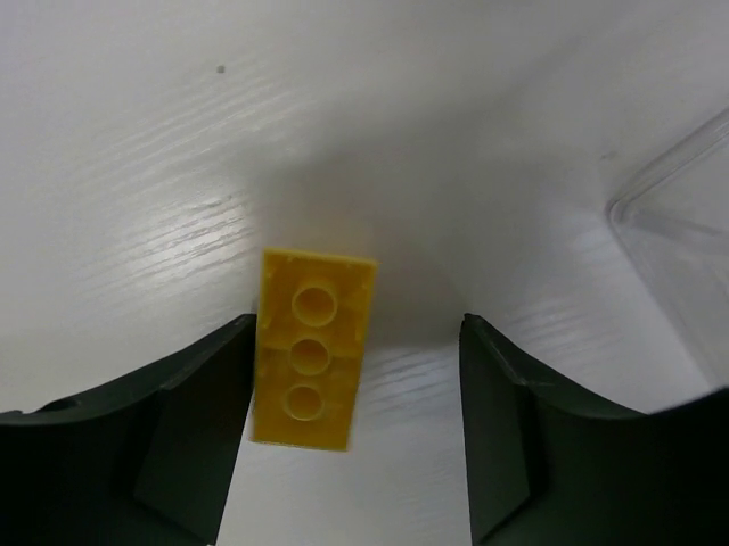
depth of point (488, 307)
[meters] Tell me briefly.
Point (488, 307) sits about 0.15 m away.
What is the depth value of point (701, 92), in meters? Tell me briefly.
That's 0.13 m.
For this image, determine the depth of point (409, 134). [meters] Tell me briefly.
Point (409, 134) sits about 0.13 m away.
For this image, determine the depth of point (238, 46). [meters] Tell me briefly.
0.13 m or so.
How far away from the viewer does point (548, 507) sit, in meters? Tell me briefly.
Approximately 0.07 m.
